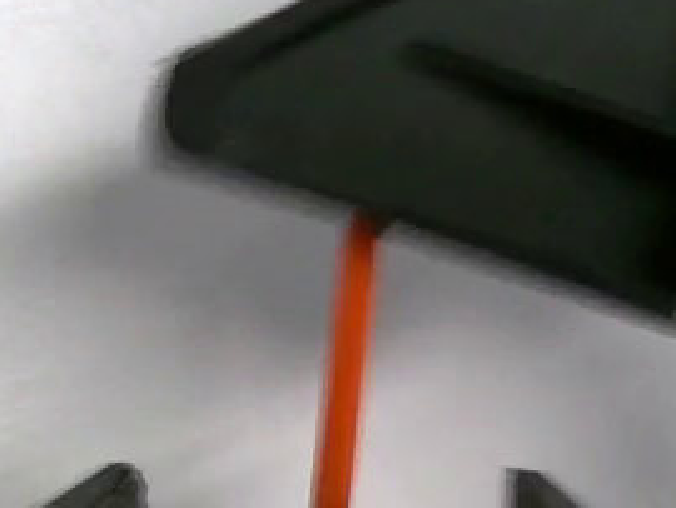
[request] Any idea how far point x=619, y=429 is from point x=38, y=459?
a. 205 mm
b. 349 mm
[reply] a
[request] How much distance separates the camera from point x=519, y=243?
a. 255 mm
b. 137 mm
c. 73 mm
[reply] b
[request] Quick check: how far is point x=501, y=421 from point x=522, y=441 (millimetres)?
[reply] 12 mm.
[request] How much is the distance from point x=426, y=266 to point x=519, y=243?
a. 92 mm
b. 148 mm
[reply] b
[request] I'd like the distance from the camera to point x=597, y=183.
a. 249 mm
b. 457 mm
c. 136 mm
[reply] c
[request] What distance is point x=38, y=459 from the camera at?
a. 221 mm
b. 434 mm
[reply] a
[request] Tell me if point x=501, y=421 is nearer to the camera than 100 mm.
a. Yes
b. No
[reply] b
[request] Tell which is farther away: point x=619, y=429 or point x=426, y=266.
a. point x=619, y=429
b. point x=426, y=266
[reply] a
